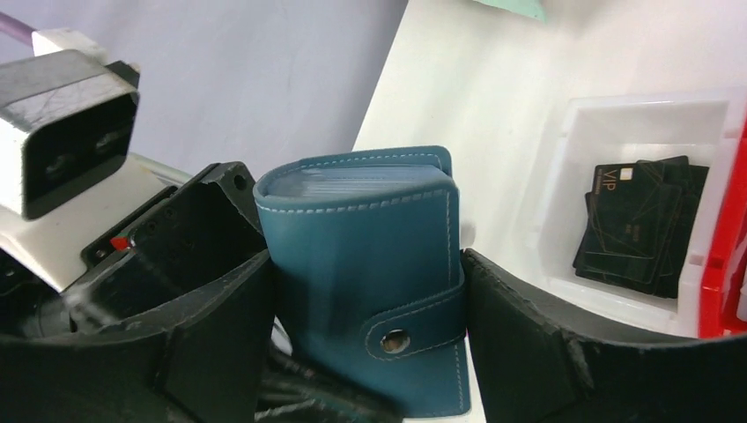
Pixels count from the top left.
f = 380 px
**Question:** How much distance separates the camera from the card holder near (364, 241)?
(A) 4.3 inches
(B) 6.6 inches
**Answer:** A

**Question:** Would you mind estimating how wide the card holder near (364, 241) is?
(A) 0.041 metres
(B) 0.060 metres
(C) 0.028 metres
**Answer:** B

